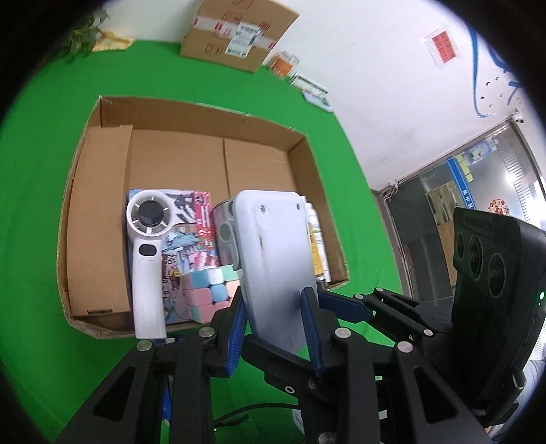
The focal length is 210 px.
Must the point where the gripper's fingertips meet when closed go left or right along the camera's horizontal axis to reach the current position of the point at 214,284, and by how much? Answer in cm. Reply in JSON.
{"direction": "left", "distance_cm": 6.2}

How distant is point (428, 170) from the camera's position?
1794 mm

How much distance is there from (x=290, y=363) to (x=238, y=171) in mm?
363

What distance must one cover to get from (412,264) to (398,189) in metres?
0.93

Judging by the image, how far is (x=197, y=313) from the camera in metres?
0.19

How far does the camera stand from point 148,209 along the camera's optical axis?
191 millimetres

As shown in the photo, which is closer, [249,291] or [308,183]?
[249,291]

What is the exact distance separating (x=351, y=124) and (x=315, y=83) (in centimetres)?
51.1

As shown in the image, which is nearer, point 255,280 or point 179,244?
point 255,280

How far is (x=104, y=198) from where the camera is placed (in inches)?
7.21

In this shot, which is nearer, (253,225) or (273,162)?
(253,225)

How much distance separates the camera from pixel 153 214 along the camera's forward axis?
0.635ft

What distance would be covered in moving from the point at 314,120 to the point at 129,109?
1.995 feet

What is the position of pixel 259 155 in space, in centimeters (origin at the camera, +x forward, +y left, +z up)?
(42.5, 3.2, 17.2)

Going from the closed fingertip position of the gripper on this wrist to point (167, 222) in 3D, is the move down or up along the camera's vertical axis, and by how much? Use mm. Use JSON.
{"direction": "up", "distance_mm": 49}

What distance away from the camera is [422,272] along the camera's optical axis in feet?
6.50

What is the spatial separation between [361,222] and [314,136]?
0.31 metres

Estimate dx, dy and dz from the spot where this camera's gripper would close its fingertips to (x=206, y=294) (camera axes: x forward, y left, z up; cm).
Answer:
(6.7, 6.8, -2.5)

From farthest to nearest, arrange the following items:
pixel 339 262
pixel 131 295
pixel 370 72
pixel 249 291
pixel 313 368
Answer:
pixel 370 72 → pixel 339 262 → pixel 131 295 → pixel 249 291 → pixel 313 368

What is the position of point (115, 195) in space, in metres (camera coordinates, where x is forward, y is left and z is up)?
(0.192, 0.189, 0.048)

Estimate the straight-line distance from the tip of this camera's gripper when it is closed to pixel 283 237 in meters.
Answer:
0.04

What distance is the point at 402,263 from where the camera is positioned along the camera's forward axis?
2156 millimetres

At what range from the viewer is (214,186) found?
349 mm

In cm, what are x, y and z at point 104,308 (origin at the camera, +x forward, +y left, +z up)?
(15.2, 17.4, -7.5)

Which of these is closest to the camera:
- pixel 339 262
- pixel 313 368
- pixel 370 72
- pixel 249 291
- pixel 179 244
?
pixel 313 368

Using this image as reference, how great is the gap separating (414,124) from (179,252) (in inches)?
65.25

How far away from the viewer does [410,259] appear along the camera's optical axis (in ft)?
6.96
